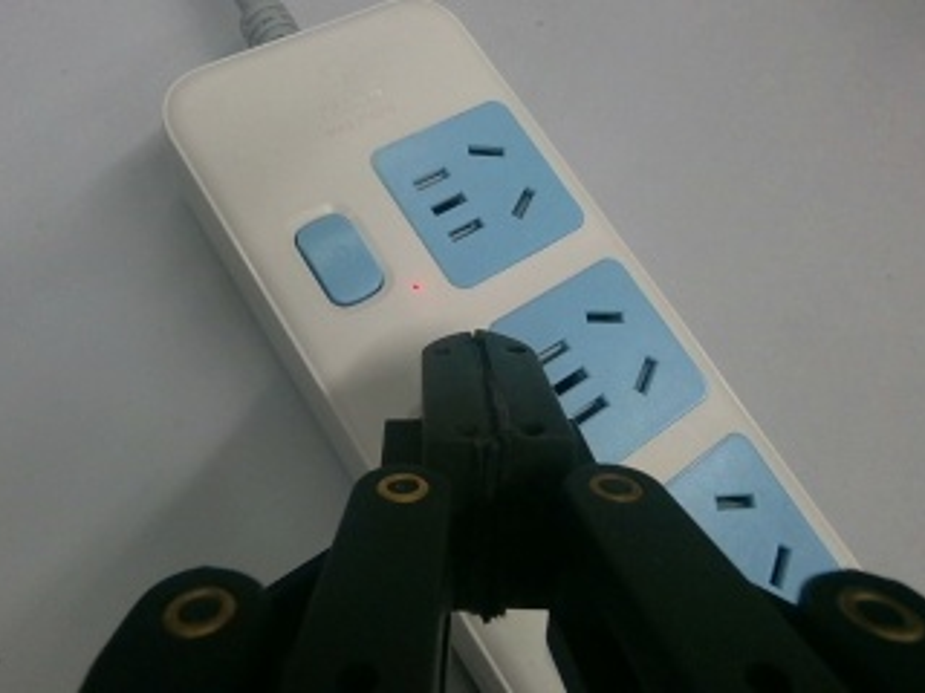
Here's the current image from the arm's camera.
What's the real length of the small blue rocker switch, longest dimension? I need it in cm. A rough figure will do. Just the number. 2
